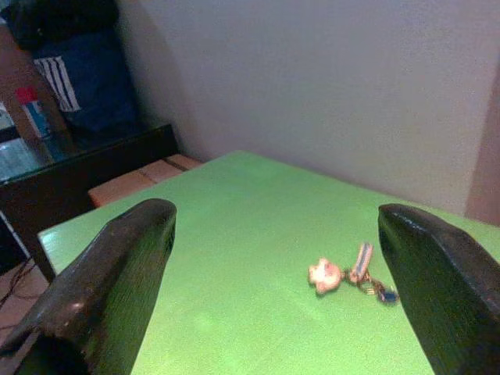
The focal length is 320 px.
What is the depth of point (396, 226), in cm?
8.9
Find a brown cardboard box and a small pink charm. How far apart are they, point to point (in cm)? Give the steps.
Brown cardboard box: pixel (18, 70), depth ≈ 99.5 cm
Small pink charm: pixel (325, 275), depth ≈ 36.1 cm
Offset in the image plane ≈ 95.7 cm
Depth offset = 99.5 - 36.1 = 63.4 cm
Straight-line distance = √(offset in the image plane² + depth offset²) = √(95.7² + 63.4²) = 114.8 cm
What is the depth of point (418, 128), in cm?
46.1
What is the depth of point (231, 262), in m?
0.429
